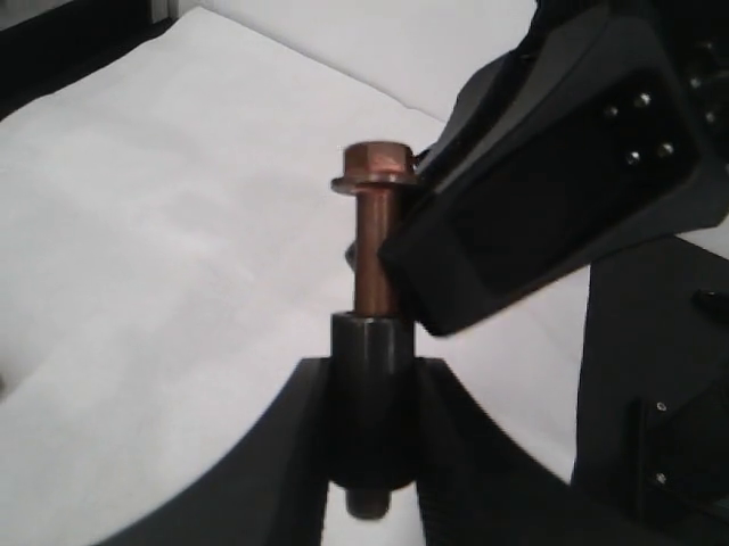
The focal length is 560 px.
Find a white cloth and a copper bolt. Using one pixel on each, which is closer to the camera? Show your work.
White cloth: at (175, 230), depth ≈ 50.0 cm
Copper bolt: at (378, 167), depth ≈ 11.0 cm
Depths: 11.0 < 50.0
Closer to the camera: copper bolt
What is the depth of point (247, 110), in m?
0.63
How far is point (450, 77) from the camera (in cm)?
67.4
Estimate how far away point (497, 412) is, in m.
0.46
